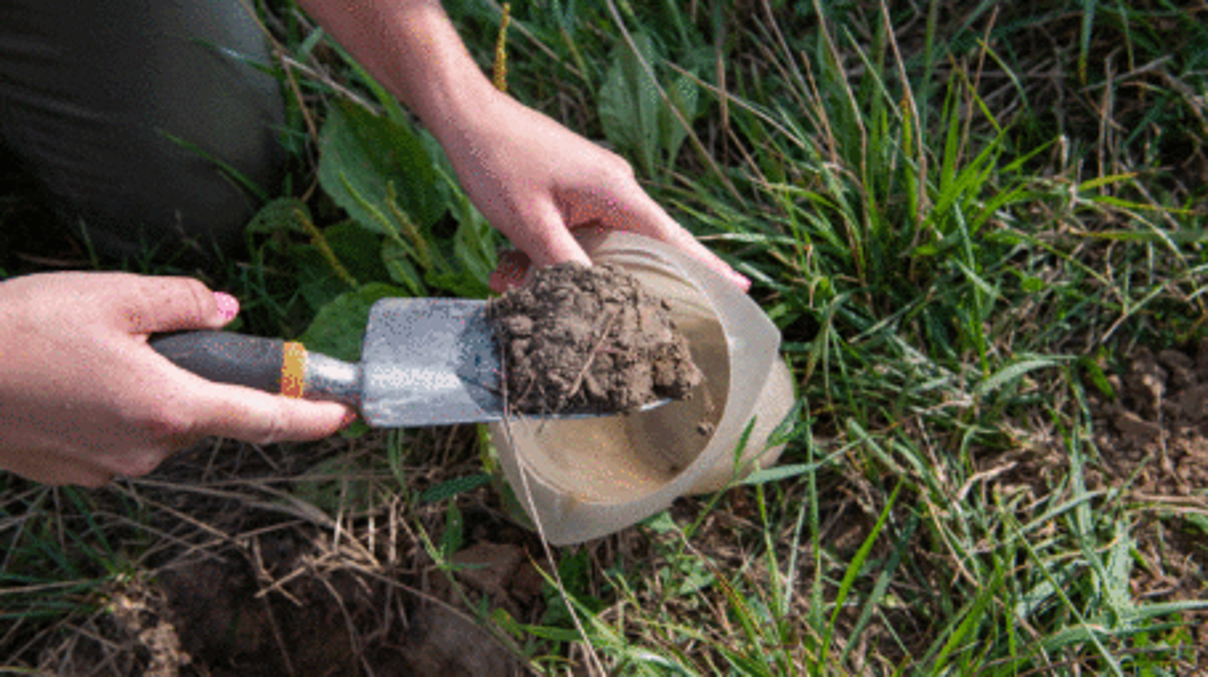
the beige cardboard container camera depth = 704 millimetres
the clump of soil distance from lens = 586 millimetres
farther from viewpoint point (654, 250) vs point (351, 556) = point (351, 556)
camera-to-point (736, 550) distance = 728 millimetres
